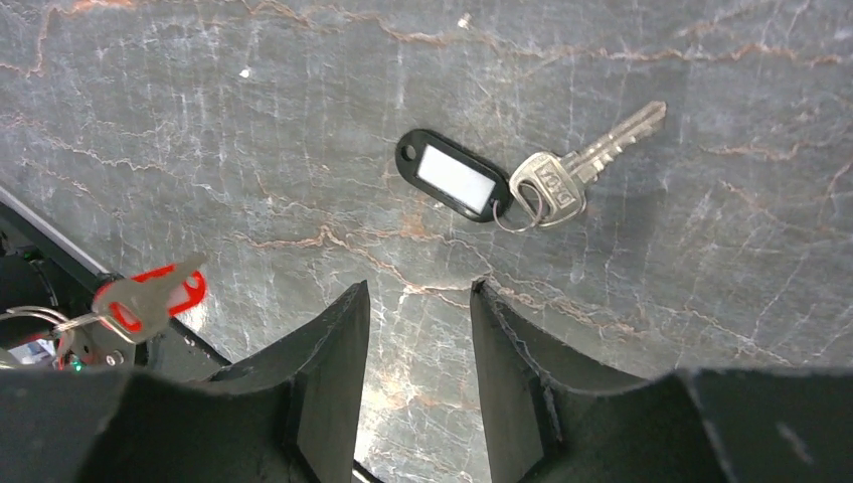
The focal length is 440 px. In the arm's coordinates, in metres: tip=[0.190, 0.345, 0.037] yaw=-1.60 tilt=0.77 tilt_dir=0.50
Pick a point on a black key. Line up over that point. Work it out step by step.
Black key: pixel (458, 181)
Going straight down, the gripper lands at: (451, 269)
Error right in the image ≈ 0.003 m
Error up in the image ≈ 0.035 m
Image right, in the arm's axes = (cos(yaw), sin(yaw)) = (cos(-1.60), sin(-1.60)) = (-0.029, -1.000)
Image up, in the arm's axes = (-sin(yaw), cos(yaw)) = (1.000, -0.029)
Move = error right × image right + error up × image up = 0.003 × (-0.029, -1.000) + 0.035 × (1.000, -0.029) = (0.035, -0.004) m
New position = tip + move = (0.190, 0.345) + (0.035, -0.004) = (0.225, 0.341) m
Length of the move = √(0.035² + (-0.004)²) = 0.035 m
Lined up to begin with (within 0.02 m)? 0.035 ≥ 0.02, so no
